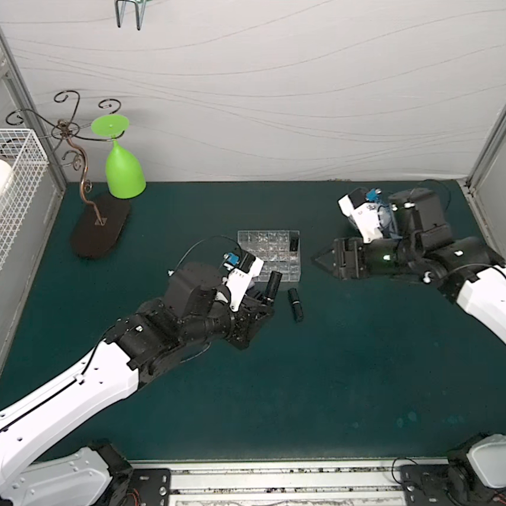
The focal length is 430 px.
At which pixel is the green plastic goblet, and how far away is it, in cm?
(125, 179), 94.4 cm
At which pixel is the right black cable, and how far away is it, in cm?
(409, 458), 74.6 cm
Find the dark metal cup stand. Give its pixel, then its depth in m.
(96, 234), 1.101 m
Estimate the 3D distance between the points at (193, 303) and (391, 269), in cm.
30.4
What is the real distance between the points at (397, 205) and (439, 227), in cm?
6.5
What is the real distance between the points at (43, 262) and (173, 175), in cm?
41.4
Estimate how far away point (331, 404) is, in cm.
85.4
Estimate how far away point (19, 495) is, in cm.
48.8
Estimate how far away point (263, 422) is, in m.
0.825
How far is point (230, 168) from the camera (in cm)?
122.2
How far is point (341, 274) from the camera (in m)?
0.691
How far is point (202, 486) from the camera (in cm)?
76.1
